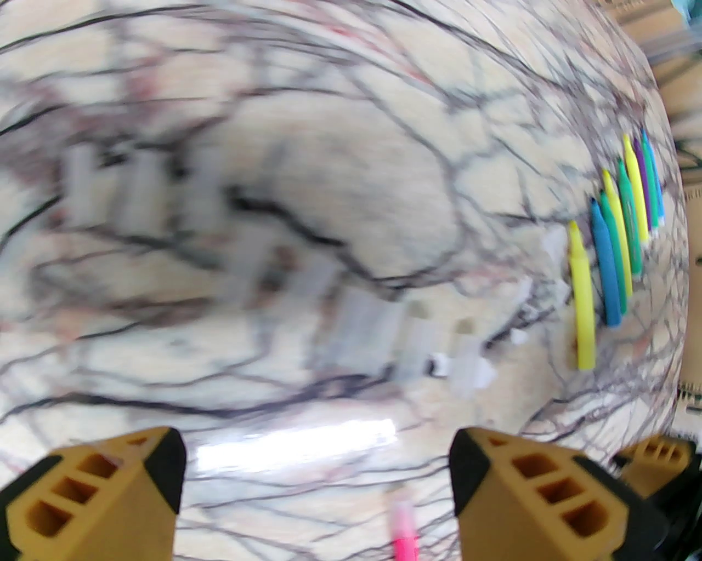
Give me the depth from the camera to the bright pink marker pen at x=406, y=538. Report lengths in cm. 17.3 centimetres
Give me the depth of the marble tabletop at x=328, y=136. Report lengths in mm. 169 millimetres
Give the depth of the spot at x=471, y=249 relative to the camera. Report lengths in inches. 7.6 inches
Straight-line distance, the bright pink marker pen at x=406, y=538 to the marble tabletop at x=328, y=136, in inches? 9.3 inches
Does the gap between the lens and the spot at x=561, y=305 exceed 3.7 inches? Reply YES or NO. YES
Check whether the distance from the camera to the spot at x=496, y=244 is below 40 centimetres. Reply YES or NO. YES
